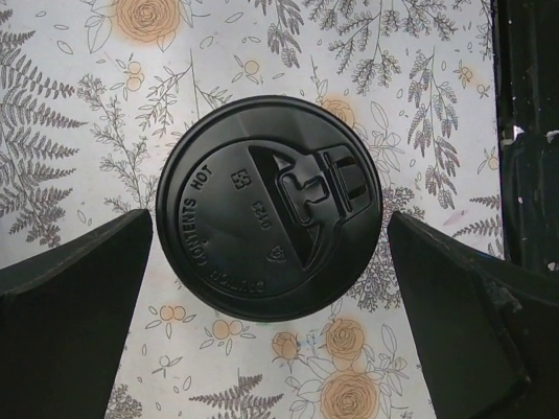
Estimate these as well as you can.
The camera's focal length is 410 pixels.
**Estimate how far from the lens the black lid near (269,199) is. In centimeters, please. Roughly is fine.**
15

